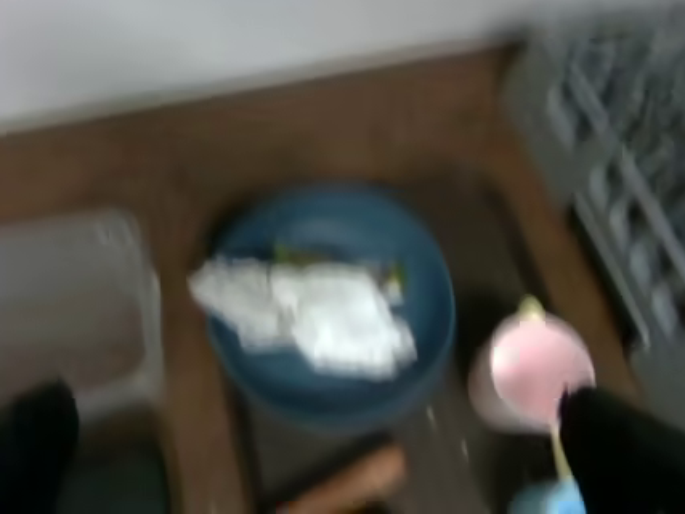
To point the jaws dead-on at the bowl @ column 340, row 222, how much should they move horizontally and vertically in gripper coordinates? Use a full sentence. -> Aligning the claw with the bowl @ column 340, row 222 in gripper coordinates takes 2 centimetres to the right and 14 centimetres down.
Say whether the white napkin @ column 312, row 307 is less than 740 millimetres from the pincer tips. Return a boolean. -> True
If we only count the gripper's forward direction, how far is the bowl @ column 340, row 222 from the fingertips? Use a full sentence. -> For the fingertips to be even with the bowl @ column 340, row 222, the arm must advance 36 centimetres.
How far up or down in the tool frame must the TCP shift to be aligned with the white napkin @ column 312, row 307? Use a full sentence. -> The TCP, moving up or down in the gripper frame to center on the white napkin @ column 312, row 307, needs to go 16 centimetres down.
